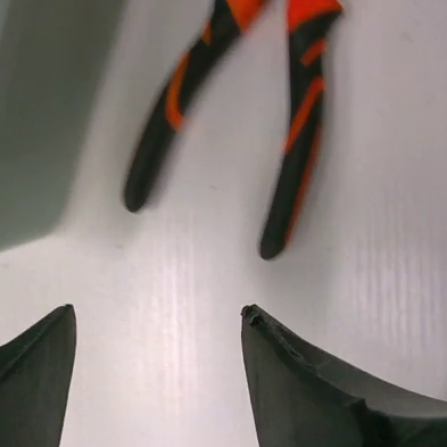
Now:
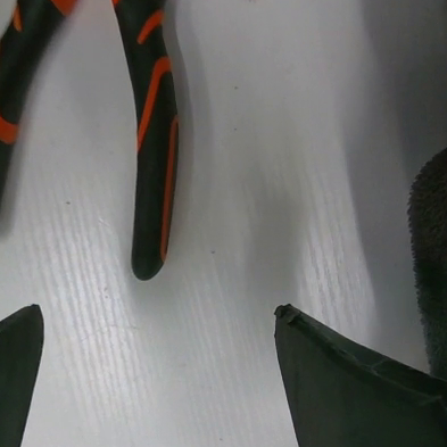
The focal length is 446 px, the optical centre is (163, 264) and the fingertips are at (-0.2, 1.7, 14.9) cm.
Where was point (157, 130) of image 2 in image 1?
[303, 139]
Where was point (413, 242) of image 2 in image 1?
out of view
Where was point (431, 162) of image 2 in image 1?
out of view
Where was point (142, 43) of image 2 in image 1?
[307, 66]
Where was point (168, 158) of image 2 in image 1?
[310, 163]
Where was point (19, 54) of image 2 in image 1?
[202, 62]
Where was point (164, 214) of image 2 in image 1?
[297, 208]
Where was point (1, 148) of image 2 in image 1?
[171, 136]
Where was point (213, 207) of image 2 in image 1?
[338, 211]
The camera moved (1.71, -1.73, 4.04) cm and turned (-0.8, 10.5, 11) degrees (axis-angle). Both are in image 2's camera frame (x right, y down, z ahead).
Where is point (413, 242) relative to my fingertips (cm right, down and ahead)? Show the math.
Match in image 1: out of view, so can't triangulate
Estimated depth: about 14.3 cm
Right of the camera = (x - centre x) * depth / focal length = (413 - 163) * 14.3 / 446 = 8.0 cm
Down from the camera = (y - centre y) * depth / focal length = (242 - 264) * 14.3 / 446 = -0.7 cm
Offset = (right, down, depth) - fingertips = (8.0, -0.7, 14.3) - (-0.2, 1.7, 14.9) = (8.2, -2.4, -0.6) cm
Between the fingers? no
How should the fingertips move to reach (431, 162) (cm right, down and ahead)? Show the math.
Match in image 1: out of view, so can't triangulate
Estimated depth: about 13.0 cm
Right of the camera = (x - centre x) * depth / focal length = (431 - 163) * 13.0 / 446 = 7.8 cm
Down from the camera = (y - centre y) * depth / focal length = (162 - 264) * 13.0 / 446 = -3.0 cm
Offset = (right, down, depth) - fingertips = (7.8, -3.0, 13.0) - (-0.2, 1.7, 14.9) = (8.0, -4.7, -1.9) cm
Between the fingers? no
